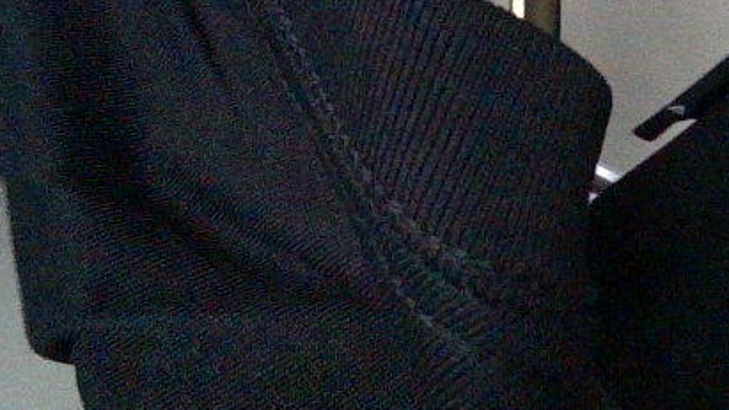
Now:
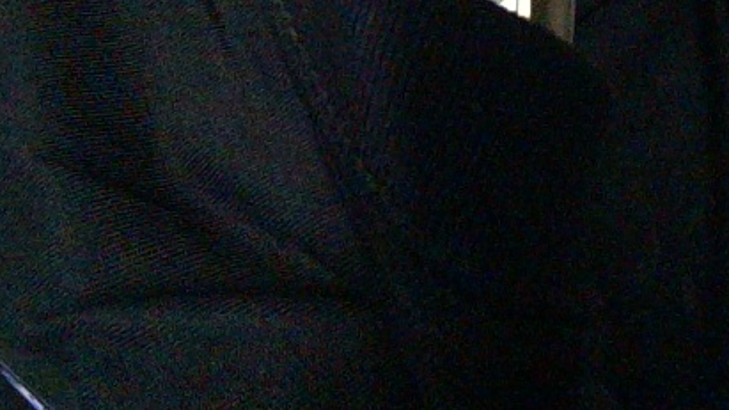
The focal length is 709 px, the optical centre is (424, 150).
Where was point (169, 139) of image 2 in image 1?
moved
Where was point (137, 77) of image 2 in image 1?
moved
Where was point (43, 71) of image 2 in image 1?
moved
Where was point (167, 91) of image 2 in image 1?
moved
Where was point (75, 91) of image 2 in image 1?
moved
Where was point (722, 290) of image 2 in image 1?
out of view
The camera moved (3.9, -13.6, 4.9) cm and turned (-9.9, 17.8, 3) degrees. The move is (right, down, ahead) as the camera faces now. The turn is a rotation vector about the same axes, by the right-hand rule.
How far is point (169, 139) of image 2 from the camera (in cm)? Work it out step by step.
In image 1: it moved, so can't triangulate
Depth by eye: about 9.8 cm
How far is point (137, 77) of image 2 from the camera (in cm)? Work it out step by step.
In image 1: it moved, so can't triangulate
Depth by eye: about 10.1 cm
